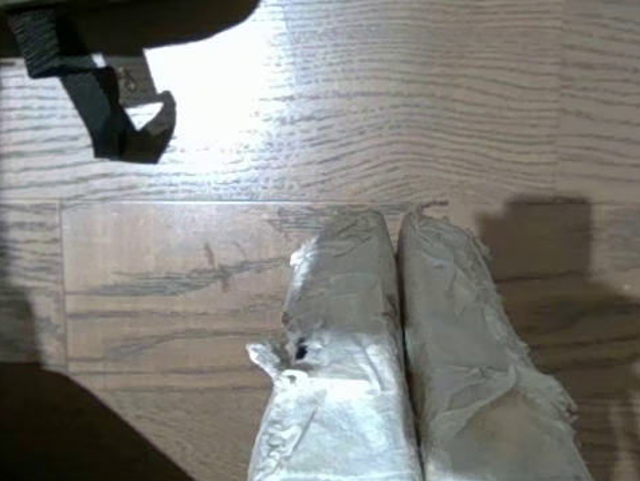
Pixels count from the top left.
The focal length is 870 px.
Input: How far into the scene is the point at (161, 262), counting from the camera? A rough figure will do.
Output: Around 57 cm
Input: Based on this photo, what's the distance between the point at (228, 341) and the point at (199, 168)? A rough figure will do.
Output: Around 12 cm
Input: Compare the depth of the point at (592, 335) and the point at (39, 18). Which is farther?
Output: The point at (592, 335)
